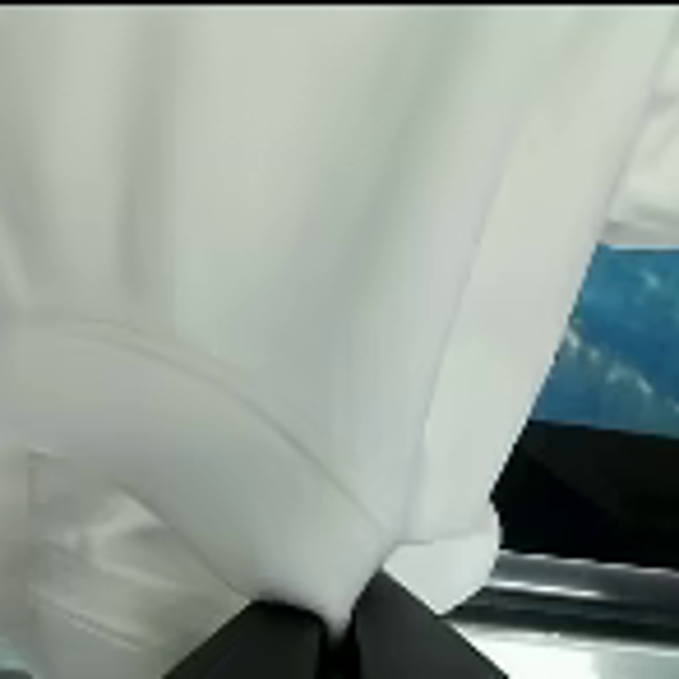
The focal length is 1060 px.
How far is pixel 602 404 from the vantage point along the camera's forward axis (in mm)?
302

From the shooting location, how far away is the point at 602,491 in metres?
0.31

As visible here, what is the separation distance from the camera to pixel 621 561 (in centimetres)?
31.2

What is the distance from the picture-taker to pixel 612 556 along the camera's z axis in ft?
1.02

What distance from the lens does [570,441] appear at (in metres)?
0.30

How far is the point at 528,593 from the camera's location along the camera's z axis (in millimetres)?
315

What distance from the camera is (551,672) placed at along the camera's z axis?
12.60 inches

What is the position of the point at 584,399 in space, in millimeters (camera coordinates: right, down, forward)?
(70, 17, 301)

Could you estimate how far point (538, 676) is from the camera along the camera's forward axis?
32.0 centimetres

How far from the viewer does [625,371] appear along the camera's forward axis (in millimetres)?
301
